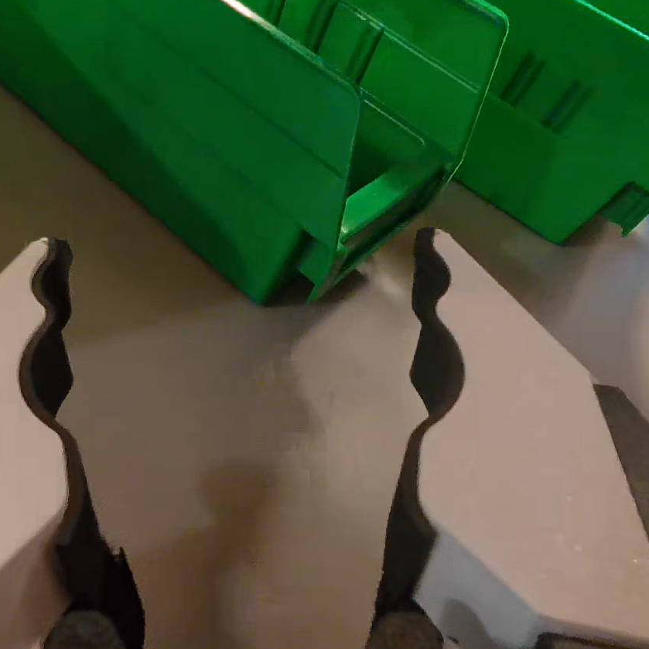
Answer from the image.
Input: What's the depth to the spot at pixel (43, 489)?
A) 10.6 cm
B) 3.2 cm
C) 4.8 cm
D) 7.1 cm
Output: D) 7.1 cm
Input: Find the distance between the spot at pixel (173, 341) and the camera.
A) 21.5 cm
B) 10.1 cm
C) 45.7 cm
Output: A) 21.5 cm
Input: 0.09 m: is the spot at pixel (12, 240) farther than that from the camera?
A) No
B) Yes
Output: B) Yes
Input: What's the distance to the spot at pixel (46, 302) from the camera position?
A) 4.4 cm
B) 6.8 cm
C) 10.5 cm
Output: C) 10.5 cm
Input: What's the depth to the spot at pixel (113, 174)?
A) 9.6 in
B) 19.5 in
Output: A) 9.6 in
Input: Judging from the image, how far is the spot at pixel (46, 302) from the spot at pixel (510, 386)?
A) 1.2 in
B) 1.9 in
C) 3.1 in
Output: C) 3.1 in
